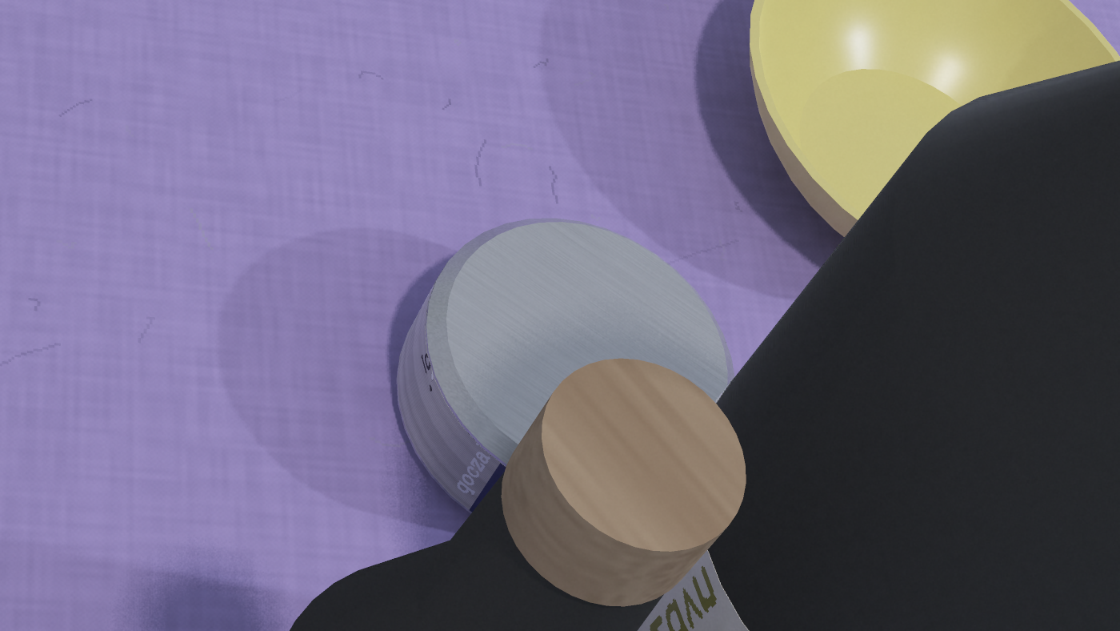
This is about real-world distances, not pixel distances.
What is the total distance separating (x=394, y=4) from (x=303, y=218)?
0.088 metres

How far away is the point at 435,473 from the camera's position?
55.0 cm

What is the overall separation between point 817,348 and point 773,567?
4.1cm

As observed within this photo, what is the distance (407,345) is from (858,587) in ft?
0.757

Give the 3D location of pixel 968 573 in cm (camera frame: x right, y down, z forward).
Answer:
(6.3, 4.0, 33.4)

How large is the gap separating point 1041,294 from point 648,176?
0.335 metres

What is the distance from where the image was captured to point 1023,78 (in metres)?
0.696

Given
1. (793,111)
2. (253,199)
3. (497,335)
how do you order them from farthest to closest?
1. (793,111)
2. (253,199)
3. (497,335)

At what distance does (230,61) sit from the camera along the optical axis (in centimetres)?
60.9

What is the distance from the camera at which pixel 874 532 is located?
13.46 inches

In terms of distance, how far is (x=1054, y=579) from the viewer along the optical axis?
0.327 metres

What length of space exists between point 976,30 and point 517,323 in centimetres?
22.9

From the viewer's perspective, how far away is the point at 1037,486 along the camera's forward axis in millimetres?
314

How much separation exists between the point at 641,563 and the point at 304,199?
1.049 feet

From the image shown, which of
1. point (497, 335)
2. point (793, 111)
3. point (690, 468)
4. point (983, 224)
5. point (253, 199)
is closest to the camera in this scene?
point (690, 468)

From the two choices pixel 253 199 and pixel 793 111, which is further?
pixel 793 111

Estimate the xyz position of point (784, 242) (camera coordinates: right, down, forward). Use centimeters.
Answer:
(6.7, -2.2, 64.4)

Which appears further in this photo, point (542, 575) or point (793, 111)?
point (793, 111)

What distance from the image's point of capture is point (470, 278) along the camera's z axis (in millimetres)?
551

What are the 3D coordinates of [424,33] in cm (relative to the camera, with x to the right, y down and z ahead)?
(-4.0, -8.4, 64.0)

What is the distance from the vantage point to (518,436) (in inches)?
20.86

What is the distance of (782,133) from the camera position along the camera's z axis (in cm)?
61.3

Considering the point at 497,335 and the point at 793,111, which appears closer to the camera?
the point at 497,335
